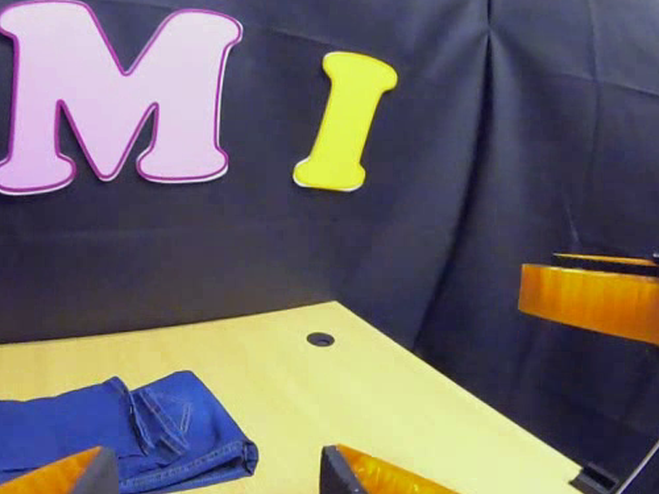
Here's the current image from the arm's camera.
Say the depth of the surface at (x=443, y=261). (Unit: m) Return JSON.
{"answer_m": 0.921}

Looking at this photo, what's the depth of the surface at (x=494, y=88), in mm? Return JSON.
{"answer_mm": 810}

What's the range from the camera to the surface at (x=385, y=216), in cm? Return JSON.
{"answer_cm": 80.4}

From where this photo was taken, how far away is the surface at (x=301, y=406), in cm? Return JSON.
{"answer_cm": 60.5}

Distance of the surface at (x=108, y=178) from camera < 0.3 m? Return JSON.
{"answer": false}

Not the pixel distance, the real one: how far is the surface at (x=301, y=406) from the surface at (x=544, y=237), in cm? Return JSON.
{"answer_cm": 60.4}

